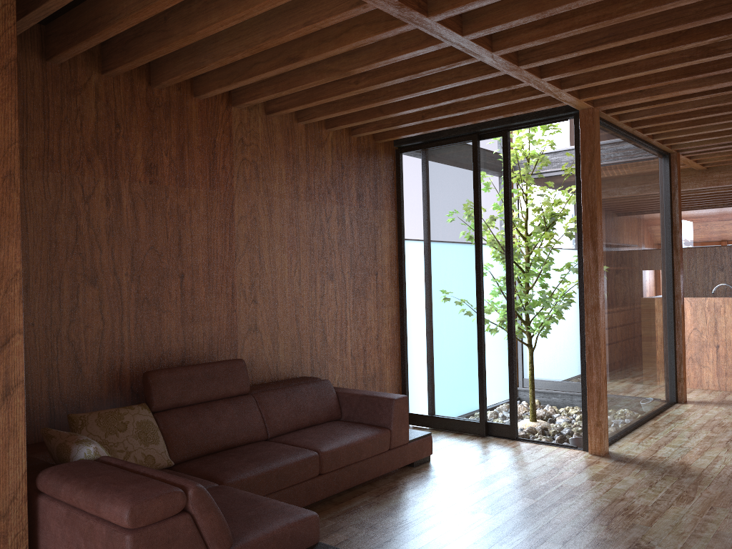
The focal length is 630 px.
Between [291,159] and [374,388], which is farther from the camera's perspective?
[374,388]

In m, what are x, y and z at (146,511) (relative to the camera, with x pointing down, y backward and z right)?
(0.69, -1.89, -0.69)

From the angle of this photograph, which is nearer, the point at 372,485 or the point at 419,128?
the point at 372,485

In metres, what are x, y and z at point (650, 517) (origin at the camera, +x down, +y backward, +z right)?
(1.17, -3.09, 1.33)

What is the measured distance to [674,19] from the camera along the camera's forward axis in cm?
284

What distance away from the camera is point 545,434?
5326mm

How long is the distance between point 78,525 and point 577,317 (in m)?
5.33

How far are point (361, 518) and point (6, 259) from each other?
6.62 ft

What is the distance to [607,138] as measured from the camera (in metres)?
4.61

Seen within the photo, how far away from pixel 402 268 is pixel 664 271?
2421 mm

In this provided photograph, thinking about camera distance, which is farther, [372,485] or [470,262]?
[470,262]

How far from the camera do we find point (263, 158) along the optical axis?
412 centimetres

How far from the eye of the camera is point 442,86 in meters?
3.62

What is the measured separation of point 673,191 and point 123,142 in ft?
15.6

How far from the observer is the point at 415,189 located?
5.12 metres

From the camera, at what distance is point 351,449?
11.5ft

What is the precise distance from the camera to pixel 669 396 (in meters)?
5.72

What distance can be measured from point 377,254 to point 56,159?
250cm

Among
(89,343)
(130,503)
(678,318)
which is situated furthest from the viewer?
(678,318)

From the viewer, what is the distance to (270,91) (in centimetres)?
371

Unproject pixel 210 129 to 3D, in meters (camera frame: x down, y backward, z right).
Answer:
(-0.89, -3.80, -1.00)

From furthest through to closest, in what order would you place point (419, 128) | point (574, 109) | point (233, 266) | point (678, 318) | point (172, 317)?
point (678, 318)
point (419, 128)
point (574, 109)
point (233, 266)
point (172, 317)

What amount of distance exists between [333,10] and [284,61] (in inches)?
25.8
